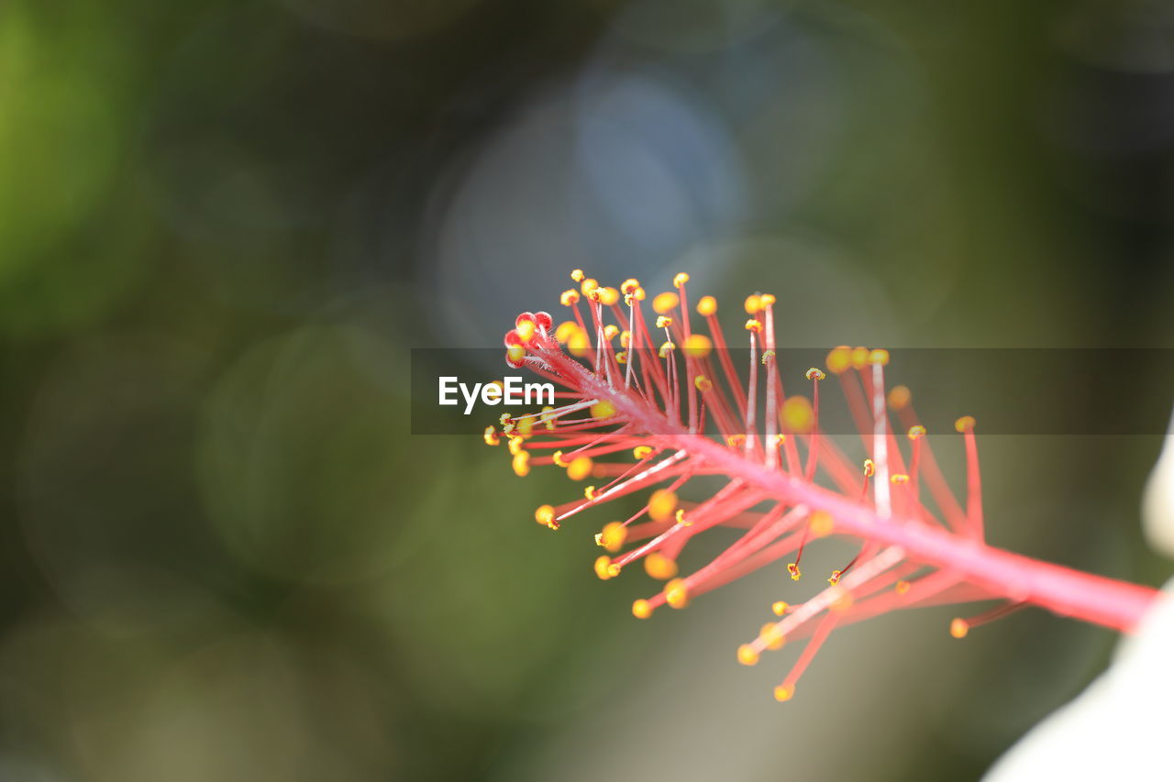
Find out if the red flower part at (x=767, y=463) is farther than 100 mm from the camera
Nope
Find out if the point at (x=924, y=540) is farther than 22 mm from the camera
Yep
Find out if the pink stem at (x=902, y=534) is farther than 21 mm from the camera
Yep
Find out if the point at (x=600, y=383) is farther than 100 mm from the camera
Nope
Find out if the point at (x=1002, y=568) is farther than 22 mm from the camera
Yep
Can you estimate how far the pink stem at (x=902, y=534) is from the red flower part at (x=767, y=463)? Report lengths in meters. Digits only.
0.01
